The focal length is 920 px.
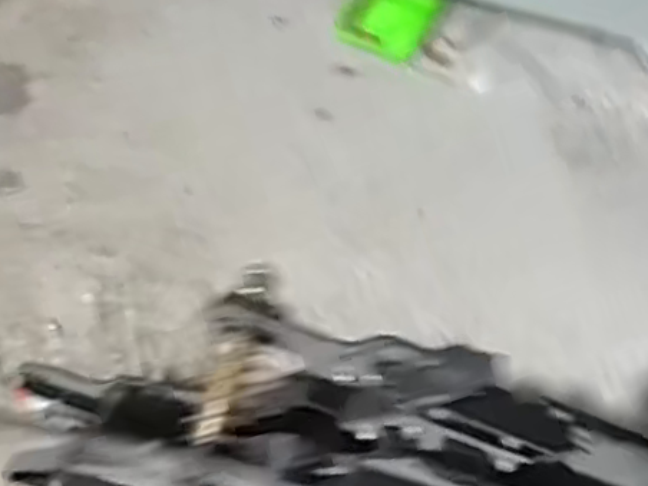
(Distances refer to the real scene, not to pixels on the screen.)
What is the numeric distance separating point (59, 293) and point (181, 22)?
0.360 metres

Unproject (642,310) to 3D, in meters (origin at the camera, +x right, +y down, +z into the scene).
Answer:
(0.338, 0.071, 0.945)

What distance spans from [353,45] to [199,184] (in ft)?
0.836

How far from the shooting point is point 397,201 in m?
1.010

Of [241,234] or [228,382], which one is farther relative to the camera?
[241,234]

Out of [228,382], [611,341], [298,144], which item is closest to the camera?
[228,382]

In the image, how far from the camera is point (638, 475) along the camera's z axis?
1.637 feet

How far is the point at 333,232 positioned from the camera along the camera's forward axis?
99.4 centimetres

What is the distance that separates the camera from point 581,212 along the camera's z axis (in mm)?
1005

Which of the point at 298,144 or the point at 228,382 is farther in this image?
the point at 298,144

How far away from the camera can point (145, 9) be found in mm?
1153

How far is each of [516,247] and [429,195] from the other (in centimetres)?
11.2

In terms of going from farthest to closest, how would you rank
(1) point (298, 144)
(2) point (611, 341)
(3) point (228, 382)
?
(1) point (298, 144) → (2) point (611, 341) → (3) point (228, 382)

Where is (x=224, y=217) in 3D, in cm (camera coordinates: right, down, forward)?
(-10.6, -2.6, 101.8)

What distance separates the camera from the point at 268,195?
3.347 ft

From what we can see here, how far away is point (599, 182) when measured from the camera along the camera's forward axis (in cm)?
101.4

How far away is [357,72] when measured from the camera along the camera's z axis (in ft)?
3.630

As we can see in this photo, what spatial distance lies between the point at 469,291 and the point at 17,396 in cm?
47.3

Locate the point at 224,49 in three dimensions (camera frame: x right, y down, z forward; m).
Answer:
(-0.113, -0.222, 1.115)

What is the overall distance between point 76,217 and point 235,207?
0.175m

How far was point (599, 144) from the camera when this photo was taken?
40.73 inches

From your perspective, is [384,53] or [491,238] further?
[384,53]

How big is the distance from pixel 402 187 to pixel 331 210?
82 millimetres
